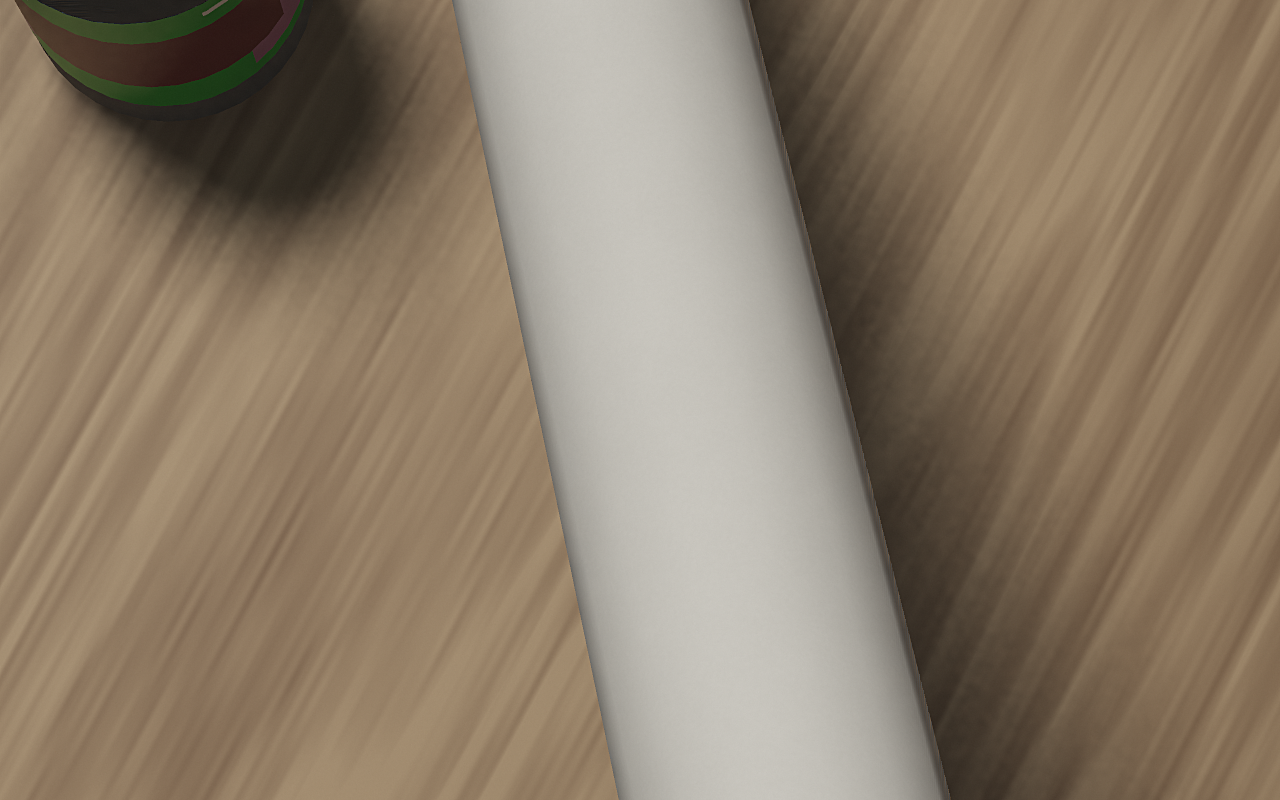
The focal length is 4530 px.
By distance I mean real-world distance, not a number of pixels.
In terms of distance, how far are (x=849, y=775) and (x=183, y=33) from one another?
22.3 cm

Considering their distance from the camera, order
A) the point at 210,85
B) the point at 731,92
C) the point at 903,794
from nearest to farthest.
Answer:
the point at 903,794 < the point at 731,92 < the point at 210,85

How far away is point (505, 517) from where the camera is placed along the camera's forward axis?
2.633 ft

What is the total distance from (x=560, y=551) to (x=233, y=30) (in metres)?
0.113

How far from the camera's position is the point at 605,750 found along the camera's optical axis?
798 mm

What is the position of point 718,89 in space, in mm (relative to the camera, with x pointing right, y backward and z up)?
(11, -636, 44)

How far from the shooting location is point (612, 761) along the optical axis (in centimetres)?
60.0

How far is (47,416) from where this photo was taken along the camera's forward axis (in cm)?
80.4

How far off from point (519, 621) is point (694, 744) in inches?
8.72

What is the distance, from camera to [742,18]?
651 millimetres

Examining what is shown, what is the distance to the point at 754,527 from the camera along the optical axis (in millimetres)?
593

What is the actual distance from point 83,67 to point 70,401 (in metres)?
0.064

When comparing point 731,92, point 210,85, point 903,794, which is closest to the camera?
point 903,794

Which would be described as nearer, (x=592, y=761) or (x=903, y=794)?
(x=903, y=794)

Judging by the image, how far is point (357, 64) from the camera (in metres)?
0.813

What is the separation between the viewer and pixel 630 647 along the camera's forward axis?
594mm

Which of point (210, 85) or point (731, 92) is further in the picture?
point (210, 85)

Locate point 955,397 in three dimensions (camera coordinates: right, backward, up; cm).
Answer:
(5.6, -80.6, 0.0)

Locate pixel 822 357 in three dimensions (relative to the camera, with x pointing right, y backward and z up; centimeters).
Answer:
(2.5, -61.9, 0.6)

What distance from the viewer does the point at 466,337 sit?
0.807 meters

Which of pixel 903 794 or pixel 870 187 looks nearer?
pixel 903 794

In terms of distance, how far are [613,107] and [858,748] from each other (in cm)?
10.5

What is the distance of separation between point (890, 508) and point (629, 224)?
19.4cm
